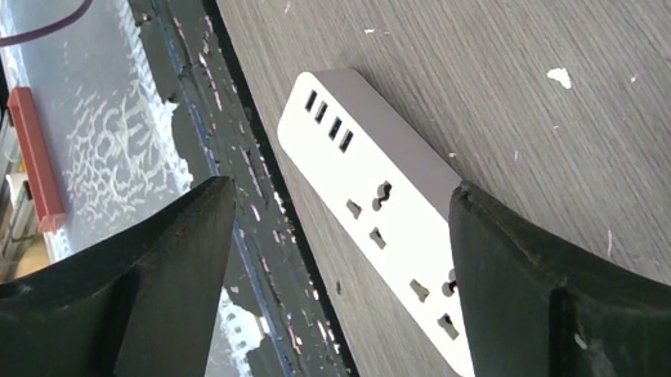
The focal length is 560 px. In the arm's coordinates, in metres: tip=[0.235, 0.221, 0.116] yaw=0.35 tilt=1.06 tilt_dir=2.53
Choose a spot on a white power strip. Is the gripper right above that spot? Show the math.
White power strip: at (384, 182)
Where the gripper would land: (532, 153)
Gap right in the picture ≈ -0.058 m
Gap up in the picture ≈ -0.015 m
Picture right, in the arm's axes = (cos(yaw), sin(yaw)) = (cos(0.35), sin(0.35)) = (0.939, 0.343)
Picture up, in the arm's axes = (-sin(yaw), cos(yaw)) = (-0.343, 0.939)
Move = gap right × picture right + gap up × picture up = -0.058 × (0.939, 0.343) + (-0.015) × (-0.343, 0.939) = (-0.049, -0.034) m
Goal = tip + move = (0.235, 0.221) + (-0.049, -0.034) = (0.186, 0.187) m
Length of the move = √((-0.049)² + (-0.034)²) = 0.060 m
Lined up (within 0.02 m)? 0.060 ≥ 0.02, so no
